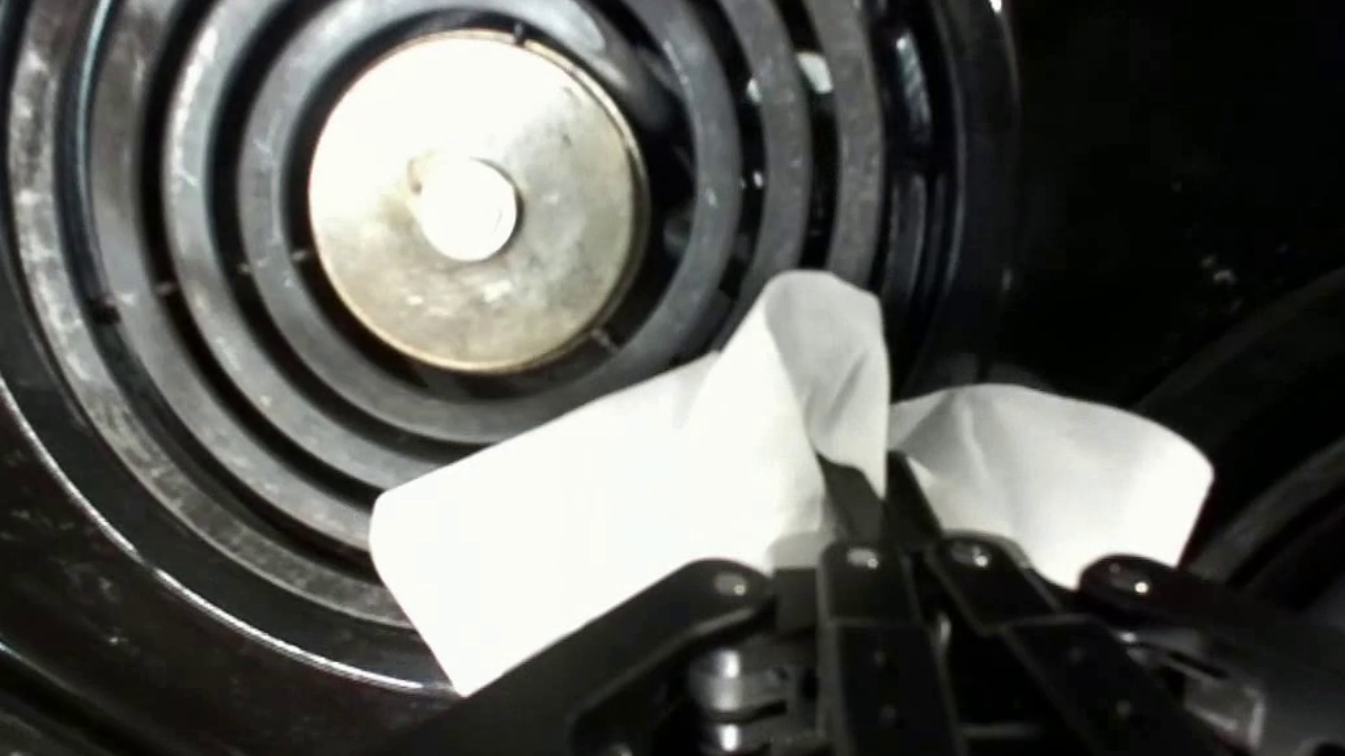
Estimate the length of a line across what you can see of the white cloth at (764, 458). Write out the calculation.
Real size ≈ 12.8 cm
Endpoints: (371, 529), (1084, 401)
Size in pixels = √((1084 − 371)² + (529 − 401)²) = 724 px
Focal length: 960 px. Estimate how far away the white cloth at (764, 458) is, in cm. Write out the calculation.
Distance from the camera = focal length × real size ÷ size in pixels = 960 × 12.8 ÷ 724 = 17.0 cm
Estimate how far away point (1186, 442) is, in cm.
17.7
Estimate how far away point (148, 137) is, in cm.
15.5
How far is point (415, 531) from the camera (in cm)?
16.9
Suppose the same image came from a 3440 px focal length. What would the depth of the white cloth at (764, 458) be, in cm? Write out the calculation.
Distance from the camera = focal length × real size ÷ size in pixels = 3440 × 12.8 ÷ 724 = 60.8 cm
